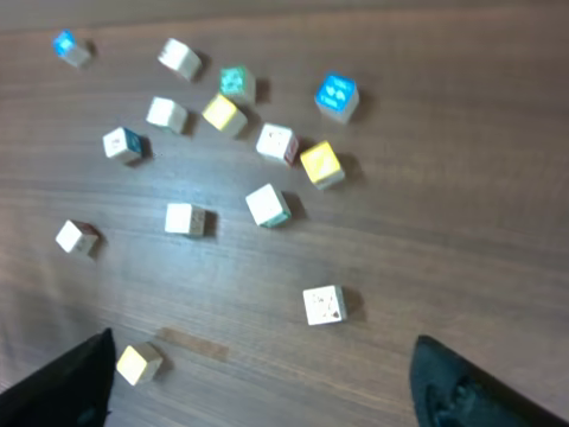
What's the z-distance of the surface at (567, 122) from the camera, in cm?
Roughly 33.5 cm
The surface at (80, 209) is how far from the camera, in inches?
Roughly 19.1 in
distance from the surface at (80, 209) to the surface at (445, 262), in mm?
Roughly 433 mm
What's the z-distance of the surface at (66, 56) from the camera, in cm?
Roughly 50.8 cm
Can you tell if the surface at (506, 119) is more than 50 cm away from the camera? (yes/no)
No
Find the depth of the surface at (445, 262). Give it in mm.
Roughly 344 mm
